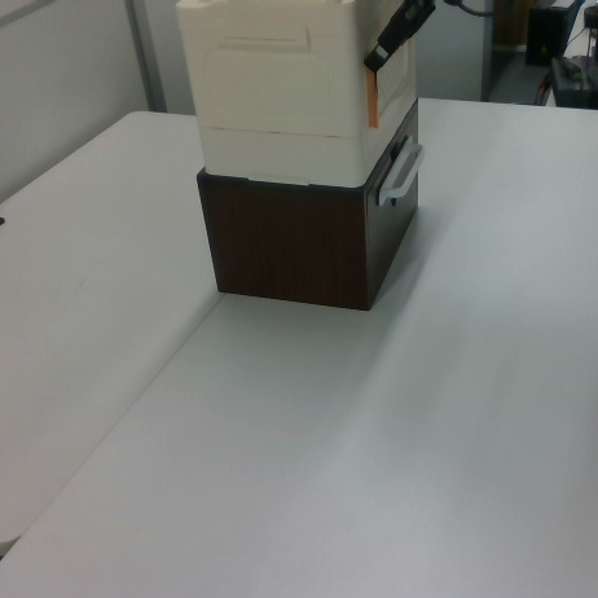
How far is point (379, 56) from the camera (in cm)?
101.7
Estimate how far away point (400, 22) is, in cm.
95.5
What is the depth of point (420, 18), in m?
0.99
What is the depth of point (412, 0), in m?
0.96
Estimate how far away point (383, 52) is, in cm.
101.3
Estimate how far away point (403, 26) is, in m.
0.96
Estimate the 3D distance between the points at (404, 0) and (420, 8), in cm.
3.3
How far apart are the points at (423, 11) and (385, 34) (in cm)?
5.4
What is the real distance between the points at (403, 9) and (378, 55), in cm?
8.3
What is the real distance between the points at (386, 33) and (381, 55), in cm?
4.1
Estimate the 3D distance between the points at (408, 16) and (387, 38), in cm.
4.8
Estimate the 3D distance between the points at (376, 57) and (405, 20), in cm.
8.1
